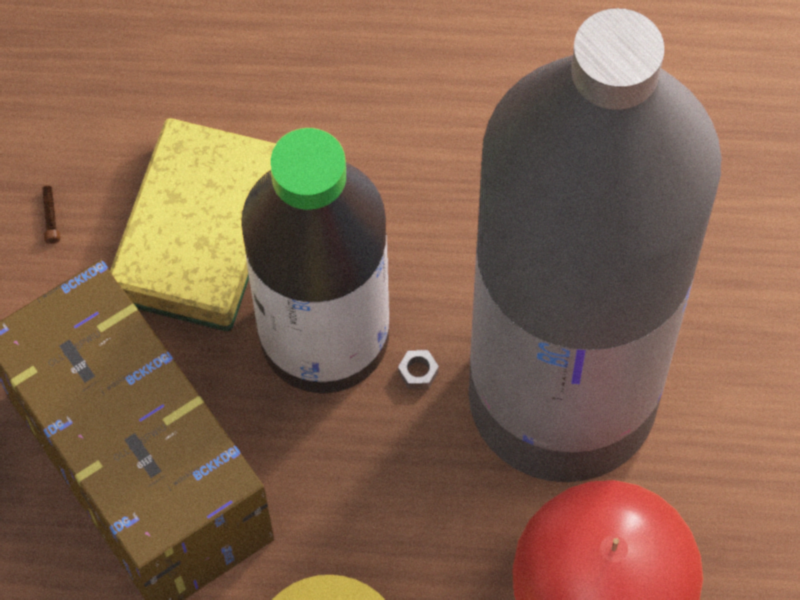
the nut near 414,359 → the bolt near 50,216 length	7.4 in
the nut near 414,359 depth value	40.3 in
lens-to-bolt near 50,216 distance	41.5 in
